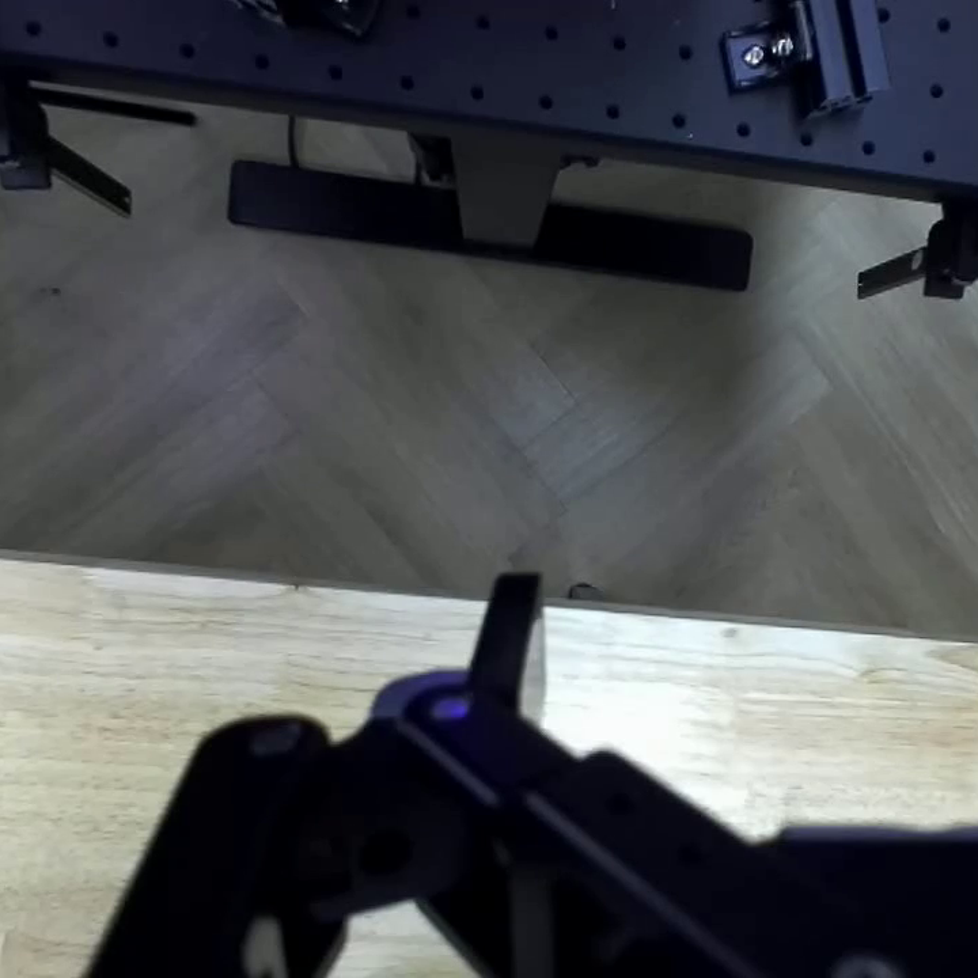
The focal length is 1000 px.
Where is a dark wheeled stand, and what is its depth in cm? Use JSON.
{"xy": [356, 215], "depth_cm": 120.0}
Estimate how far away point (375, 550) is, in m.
1.252
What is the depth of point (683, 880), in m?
0.082
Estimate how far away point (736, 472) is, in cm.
131.6
